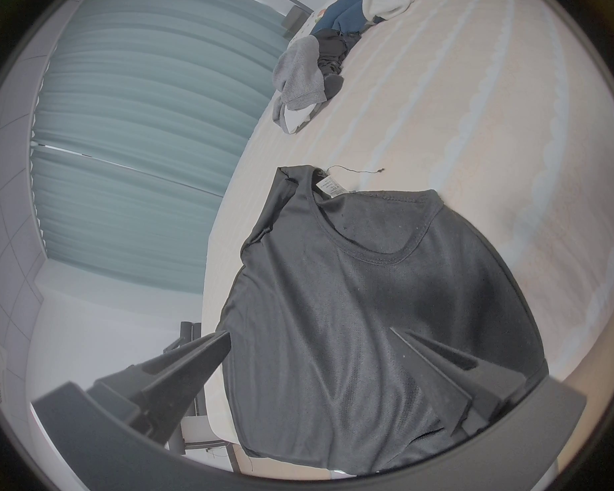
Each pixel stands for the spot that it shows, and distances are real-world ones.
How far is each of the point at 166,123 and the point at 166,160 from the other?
32.8 cm

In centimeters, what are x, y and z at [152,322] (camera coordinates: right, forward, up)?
(-203.2, 166.8, -102.1)

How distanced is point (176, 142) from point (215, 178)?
49.9cm

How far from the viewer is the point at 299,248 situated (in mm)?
248

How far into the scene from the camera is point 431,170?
121 mm

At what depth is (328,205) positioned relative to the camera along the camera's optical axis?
20.4 cm

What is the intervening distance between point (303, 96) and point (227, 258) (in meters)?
0.562

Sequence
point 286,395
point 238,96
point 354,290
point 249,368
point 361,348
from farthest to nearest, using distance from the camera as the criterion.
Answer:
point 238,96
point 249,368
point 286,395
point 354,290
point 361,348

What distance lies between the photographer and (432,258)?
106 mm

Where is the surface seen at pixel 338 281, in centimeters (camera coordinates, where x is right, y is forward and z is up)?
(3.3, 17.8, -3.7)

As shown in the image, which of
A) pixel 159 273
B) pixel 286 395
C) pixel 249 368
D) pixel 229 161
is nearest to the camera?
pixel 286 395

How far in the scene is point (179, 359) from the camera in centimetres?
5.3

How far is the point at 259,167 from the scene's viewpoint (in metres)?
0.560

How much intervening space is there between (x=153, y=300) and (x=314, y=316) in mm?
2763

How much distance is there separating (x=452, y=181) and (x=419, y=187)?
29mm

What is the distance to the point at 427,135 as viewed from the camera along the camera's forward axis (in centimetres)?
12.6

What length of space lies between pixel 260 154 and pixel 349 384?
2.325 ft

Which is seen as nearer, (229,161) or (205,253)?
(229,161)

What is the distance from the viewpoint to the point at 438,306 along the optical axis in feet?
0.308

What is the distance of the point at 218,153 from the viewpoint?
1.325m

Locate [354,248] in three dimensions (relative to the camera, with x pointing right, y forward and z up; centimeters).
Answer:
(4.7, 16.8, -0.3)

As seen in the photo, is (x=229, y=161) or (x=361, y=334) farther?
(x=229, y=161)

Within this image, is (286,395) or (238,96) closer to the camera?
(286,395)
